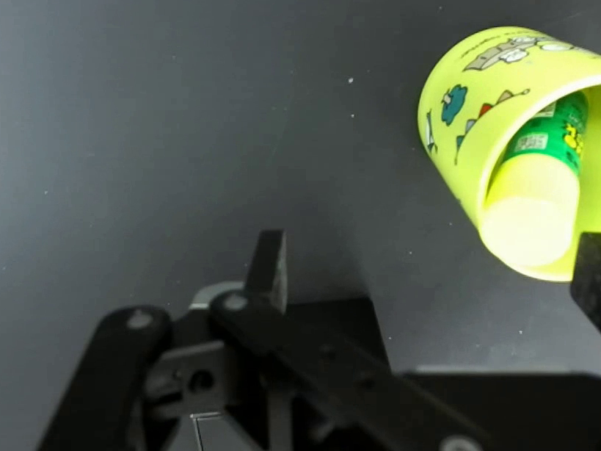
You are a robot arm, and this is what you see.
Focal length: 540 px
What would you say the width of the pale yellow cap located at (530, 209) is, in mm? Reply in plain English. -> Width-wise, the pale yellow cap located at (530, 209) comes in at 30 mm.
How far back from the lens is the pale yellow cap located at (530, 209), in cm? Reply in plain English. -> The estimated depth of the pale yellow cap located at (530, 209) from the camera is 18.8 cm.
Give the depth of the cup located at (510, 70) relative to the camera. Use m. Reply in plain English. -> The distance between the lens and the cup located at (510, 70) is 0.212 m.
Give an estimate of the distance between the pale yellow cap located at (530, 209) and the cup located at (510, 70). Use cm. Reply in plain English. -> Taking depth into account, the pale yellow cap located at (530, 209) and the cup located at (510, 70) are 5.9 cm apart.
